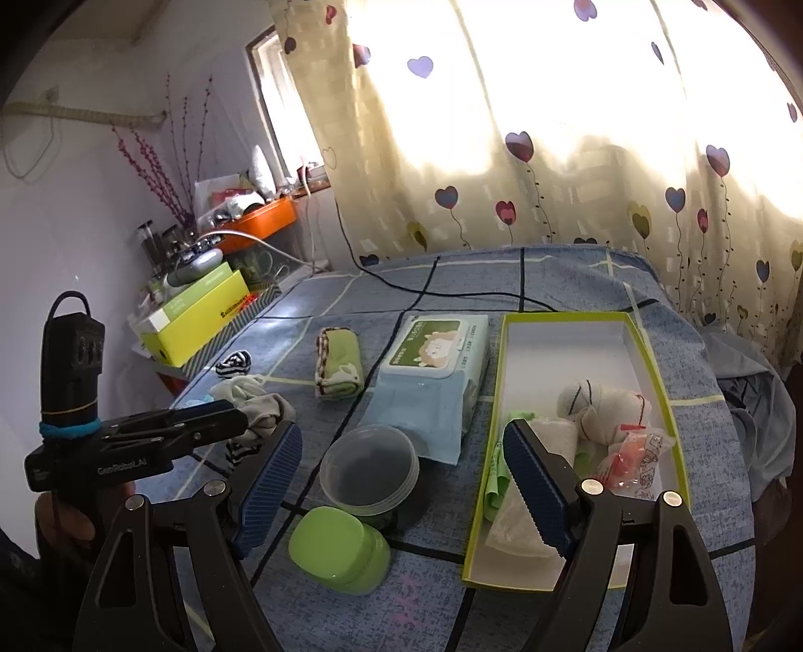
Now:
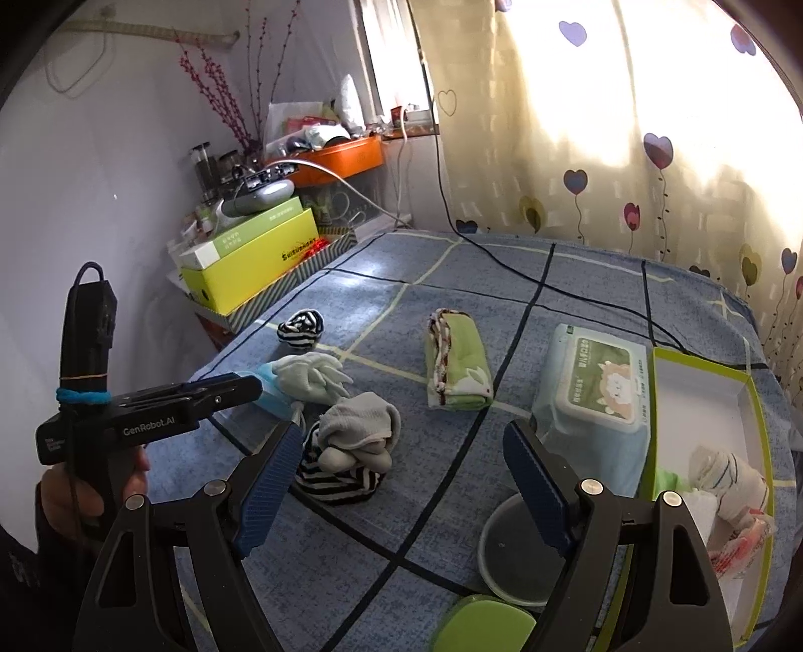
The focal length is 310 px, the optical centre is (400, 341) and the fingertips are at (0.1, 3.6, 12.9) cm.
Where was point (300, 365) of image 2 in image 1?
[226, 384]
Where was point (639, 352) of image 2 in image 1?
[476, 320]
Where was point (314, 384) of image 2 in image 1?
[237, 398]
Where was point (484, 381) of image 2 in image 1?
[352, 372]
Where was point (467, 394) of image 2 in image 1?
[339, 383]
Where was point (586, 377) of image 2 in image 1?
[411, 346]
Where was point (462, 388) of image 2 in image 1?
[335, 379]
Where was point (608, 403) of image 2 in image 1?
[423, 359]
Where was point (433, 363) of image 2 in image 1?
[316, 367]
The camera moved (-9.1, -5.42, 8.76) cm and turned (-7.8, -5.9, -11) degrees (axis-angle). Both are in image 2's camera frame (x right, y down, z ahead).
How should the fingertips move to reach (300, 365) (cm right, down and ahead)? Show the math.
Match in image 1: (226, 384)
Lens distortion: noticeable, but triangulation still works here
Without the rotation = (226, 384) rotated by (7.8, 5.9, 11) degrees = (265, 312)
Parallax in y = 312 - 365 = -53 px
Pixels from centre = 312 - 341 = -29 px
Depth = (focal length * move down - pixels from centre * move ahead) / parallax = (310 * (-5.42) - (-29) * 8.76) / (-53) = (-1680.2 - (-254.04)) / (-53) = -1426.16 / (-53) = 26.9 cm
Right of the camera ~ -9.0 cm
Down from the camera ~ 2.2 cm
Offset = (right, down, depth) - fingertips = (-9.0, 2.2, 26.9) - (0.1, 3.6, 12.9) = (-9.1, -1.4, 14.0) cm
Would closing now pinch that exact spot? no
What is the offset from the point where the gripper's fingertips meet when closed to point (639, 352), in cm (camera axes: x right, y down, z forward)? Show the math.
Match in image 1: (476, 320)
Lens distortion: too large to triangulate
Depth by eye ~ 21.0 cm
Right of the camera ~ 20.8 cm
Down from the camera ~ 1.0 cm
Offset = (right, down, depth) - fingertips = (20.8, 1.0, 21.0) - (0.1, 3.6, 12.9) = (20.7, -2.6, 8.1) cm
Would closing now pinch that exact spot? no
